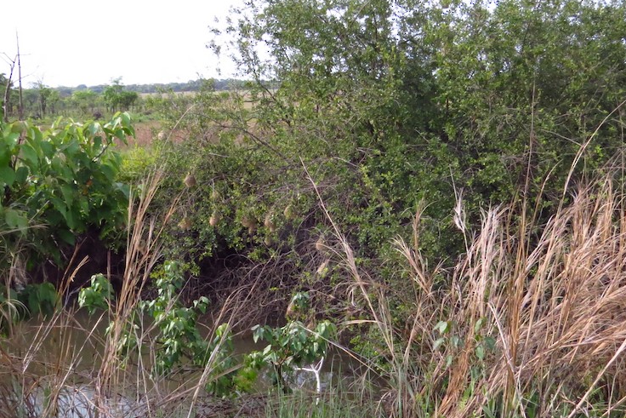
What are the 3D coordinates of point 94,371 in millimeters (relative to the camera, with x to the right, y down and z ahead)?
(-886, 660, 3172)

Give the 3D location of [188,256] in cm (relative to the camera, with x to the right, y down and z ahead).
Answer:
(-112, 43, 701)

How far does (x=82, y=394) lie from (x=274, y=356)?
3.52 feet

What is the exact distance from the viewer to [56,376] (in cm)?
288

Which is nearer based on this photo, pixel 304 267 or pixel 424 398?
pixel 424 398

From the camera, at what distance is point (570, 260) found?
2.89 m

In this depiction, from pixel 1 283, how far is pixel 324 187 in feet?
8.67

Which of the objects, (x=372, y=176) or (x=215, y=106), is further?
(x=215, y=106)

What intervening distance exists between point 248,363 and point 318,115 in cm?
328

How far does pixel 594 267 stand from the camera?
10.4 ft

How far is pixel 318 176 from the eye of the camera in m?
6.25

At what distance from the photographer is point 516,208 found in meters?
5.87

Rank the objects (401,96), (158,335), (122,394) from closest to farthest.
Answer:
(122,394)
(158,335)
(401,96)

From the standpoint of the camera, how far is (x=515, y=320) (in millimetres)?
2562

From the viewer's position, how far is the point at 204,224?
6.86 metres

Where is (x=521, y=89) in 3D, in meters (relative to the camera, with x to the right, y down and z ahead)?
(1.73, -0.99, 6.53)

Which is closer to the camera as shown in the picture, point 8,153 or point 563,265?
point 563,265

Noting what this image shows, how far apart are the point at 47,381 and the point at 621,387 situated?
7.22 feet

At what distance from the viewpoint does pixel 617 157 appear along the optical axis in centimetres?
589

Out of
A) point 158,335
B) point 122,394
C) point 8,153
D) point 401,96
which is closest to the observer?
point 122,394

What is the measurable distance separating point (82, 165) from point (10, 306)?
3160 mm

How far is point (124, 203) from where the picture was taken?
6.34m

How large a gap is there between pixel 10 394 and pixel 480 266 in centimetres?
183
